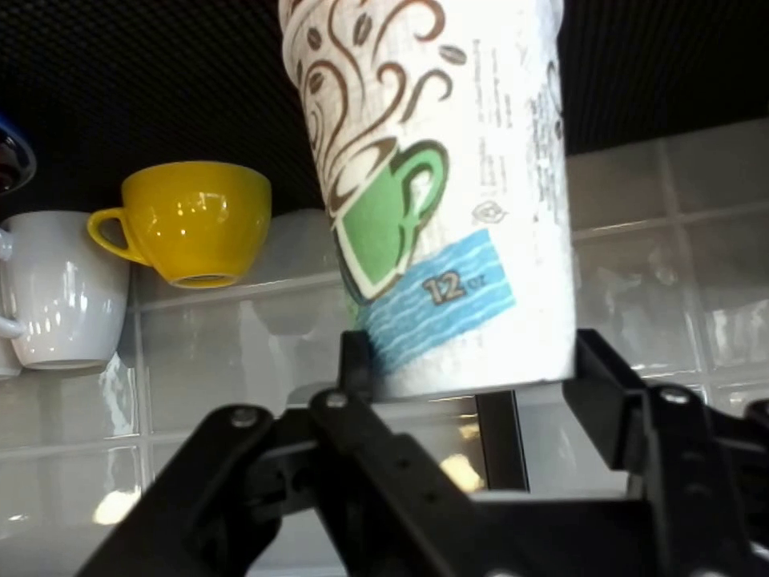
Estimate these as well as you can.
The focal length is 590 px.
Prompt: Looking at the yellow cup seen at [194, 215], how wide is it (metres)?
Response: 0.088

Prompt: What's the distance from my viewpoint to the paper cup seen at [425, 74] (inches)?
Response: 5.6

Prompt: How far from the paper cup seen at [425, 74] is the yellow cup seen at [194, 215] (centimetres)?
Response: 23.0

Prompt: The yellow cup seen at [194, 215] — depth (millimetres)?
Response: 343

